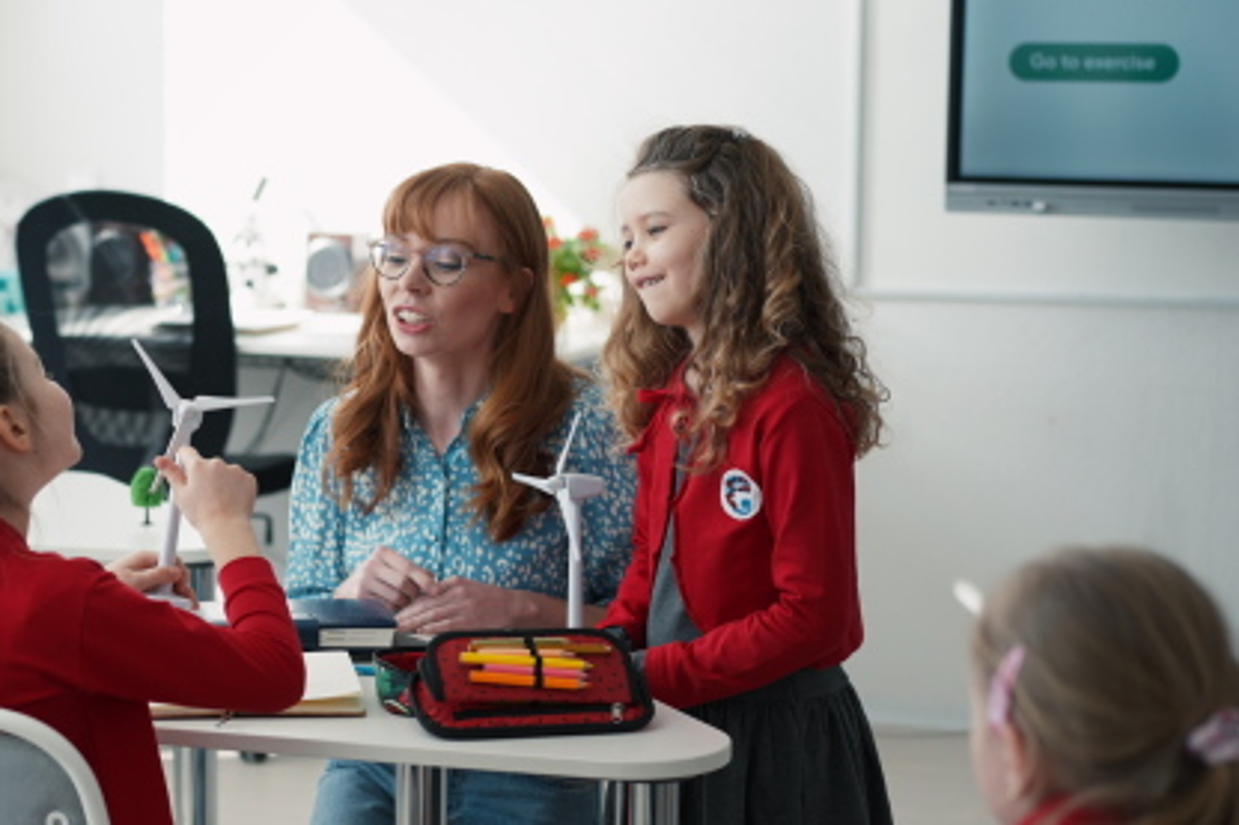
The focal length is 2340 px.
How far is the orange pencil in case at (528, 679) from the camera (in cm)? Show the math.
Edges: (467, 677), (588, 684)
True size across the line of sight ≈ 12.0 cm
Size in pixels = √((588 − 467)² + (684 − 677)²) = 121 px
Distance = focal length × true size / size in pixels = 2340 × 12.0 / 121 = 232.1 cm
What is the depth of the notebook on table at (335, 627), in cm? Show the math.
Edges: (294, 623), (395, 621)
True size across the line of sight ≈ 11.0 cm
Size in pixels = √((395 − 294)² + (623 − 621)²) = 101 px
Distance = focal length × true size / size in pixels = 2340 × 11.0 / 101 = 254.9 cm
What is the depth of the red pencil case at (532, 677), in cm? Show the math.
Edges: (390, 687), (644, 679)
True size across the line of sight ≈ 25.1 cm
Size in pixels = √((644 − 390)² + (687 − 679)²) = 254 px
Distance = focal length × true size / size in pixels = 2340 × 25.1 / 254 = 231.2 cm
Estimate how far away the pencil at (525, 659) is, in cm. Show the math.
Edges: (459, 657), (592, 664)
True size across the line of sight ≈ 13.3 cm
Size in pixels = √((592 − 459)² + (664 − 657)²) = 133 px
Distance = focal length × true size / size in pixels = 2340 × 13.3 / 133 = 234.0 cm
